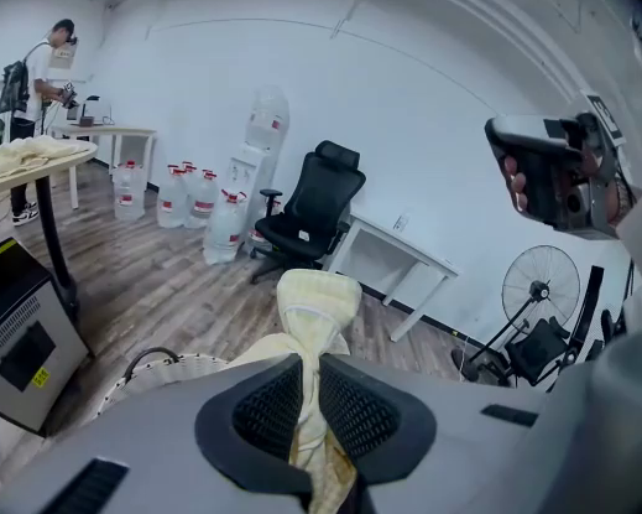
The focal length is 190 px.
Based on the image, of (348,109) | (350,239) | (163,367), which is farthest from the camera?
(348,109)

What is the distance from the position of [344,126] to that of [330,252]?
44.21 inches

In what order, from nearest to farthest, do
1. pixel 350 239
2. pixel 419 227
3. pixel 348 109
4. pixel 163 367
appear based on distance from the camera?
1. pixel 163 367
2. pixel 350 239
3. pixel 348 109
4. pixel 419 227

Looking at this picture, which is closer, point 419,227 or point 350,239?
point 350,239

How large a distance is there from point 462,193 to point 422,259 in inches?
39.43

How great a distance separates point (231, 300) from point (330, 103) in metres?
1.82

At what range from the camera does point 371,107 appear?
137.3 cm

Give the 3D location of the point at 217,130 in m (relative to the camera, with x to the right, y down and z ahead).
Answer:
(-1.065, -1.337, 1.570)

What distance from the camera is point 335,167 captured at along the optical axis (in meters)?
1.48

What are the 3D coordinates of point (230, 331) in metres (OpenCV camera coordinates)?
(-0.516, 0.429, 0.955)

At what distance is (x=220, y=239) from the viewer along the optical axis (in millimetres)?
1314

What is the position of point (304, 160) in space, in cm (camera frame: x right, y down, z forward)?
(-13.1, -83.6, 150.6)

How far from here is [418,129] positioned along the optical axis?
1.39 metres

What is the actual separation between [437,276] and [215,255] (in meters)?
2.05

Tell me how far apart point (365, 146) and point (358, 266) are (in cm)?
112.0

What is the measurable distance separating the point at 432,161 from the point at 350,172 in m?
0.78

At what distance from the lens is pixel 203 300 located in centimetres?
103.6

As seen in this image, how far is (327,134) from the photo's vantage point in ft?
4.94

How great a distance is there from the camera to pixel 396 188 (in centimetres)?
159.2

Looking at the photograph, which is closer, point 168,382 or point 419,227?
point 168,382

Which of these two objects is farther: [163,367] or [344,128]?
[344,128]

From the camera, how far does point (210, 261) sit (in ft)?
4.39

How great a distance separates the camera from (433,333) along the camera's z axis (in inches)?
68.39
